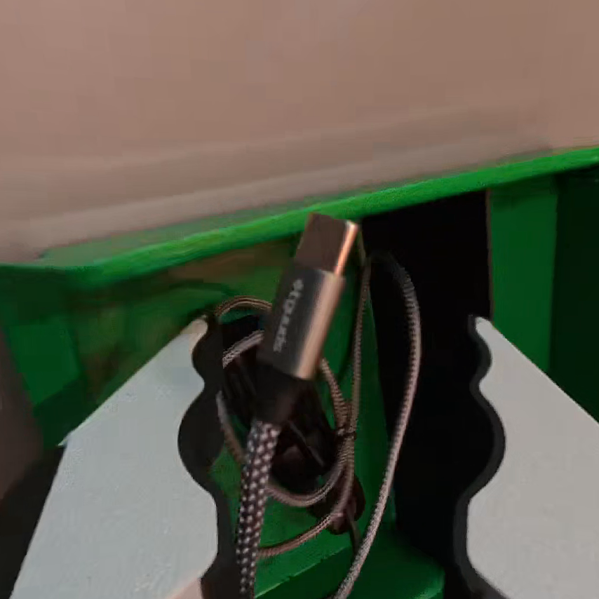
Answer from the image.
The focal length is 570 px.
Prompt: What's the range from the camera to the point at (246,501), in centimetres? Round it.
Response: 12 cm

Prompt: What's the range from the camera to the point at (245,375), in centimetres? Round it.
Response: 22 cm

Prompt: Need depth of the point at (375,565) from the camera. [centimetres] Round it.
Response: 28 cm

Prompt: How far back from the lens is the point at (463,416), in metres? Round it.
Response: 0.23 m

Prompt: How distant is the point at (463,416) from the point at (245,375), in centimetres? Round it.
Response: 9 cm

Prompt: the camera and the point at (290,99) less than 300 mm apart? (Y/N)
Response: Y

